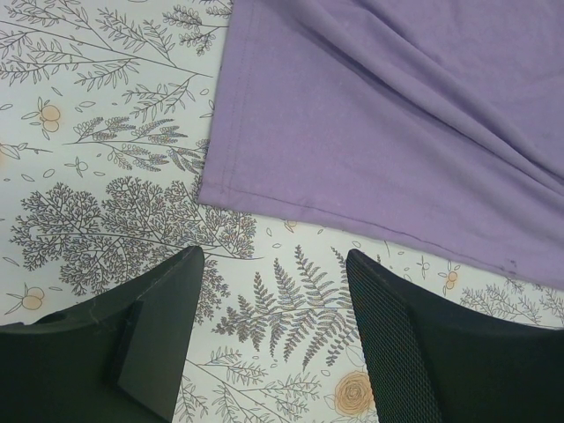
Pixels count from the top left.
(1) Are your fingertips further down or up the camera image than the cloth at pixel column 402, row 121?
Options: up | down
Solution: down
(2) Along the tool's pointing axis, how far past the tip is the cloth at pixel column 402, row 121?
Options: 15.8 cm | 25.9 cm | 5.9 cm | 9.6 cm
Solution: 15.8 cm
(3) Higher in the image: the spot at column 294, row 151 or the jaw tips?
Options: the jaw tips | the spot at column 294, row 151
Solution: the spot at column 294, row 151
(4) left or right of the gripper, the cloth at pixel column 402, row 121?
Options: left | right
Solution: right
